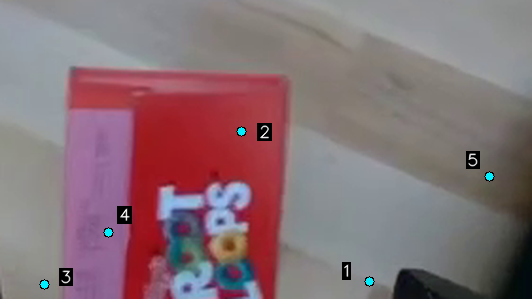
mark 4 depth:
12 cm.
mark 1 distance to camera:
25 cm.
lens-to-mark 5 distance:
26 cm.
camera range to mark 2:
12 cm.
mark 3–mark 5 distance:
18 cm.
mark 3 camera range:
23 cm.
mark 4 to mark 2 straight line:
3 cm.
